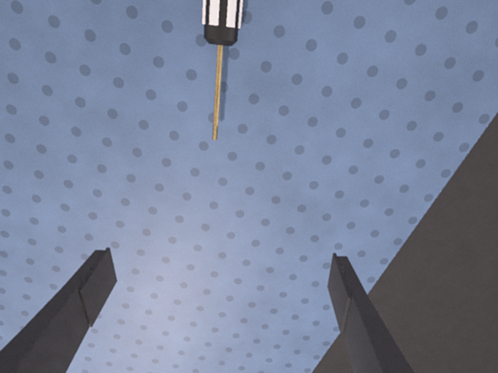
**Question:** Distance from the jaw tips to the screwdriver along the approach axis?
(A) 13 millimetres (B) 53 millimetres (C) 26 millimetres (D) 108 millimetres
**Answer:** D

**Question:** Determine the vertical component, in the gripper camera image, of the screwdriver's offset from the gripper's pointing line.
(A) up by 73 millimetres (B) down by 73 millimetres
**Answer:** A

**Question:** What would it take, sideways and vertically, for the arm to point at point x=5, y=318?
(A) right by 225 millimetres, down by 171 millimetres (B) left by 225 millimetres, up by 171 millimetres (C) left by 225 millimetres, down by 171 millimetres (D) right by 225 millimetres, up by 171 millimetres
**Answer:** C

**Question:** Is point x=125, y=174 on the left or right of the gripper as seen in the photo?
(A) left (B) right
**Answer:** A

